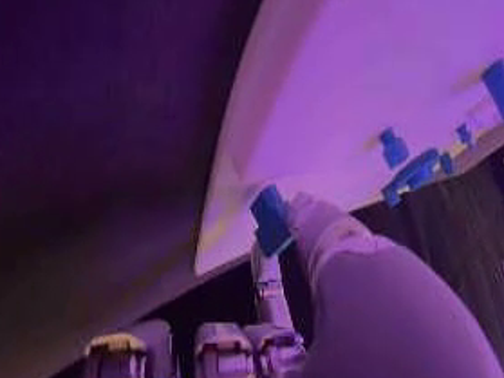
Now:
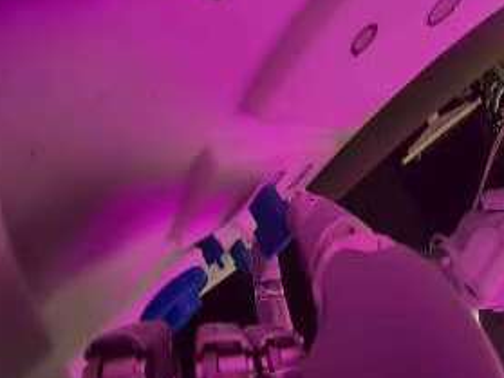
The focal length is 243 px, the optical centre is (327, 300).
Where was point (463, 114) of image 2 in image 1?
out of view
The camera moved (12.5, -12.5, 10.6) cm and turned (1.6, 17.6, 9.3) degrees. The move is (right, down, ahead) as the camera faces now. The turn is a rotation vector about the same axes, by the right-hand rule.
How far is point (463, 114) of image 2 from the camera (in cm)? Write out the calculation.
Same point in image 1: out of view, so can't triangulate
Depth by eye ≈ 112.6 cm
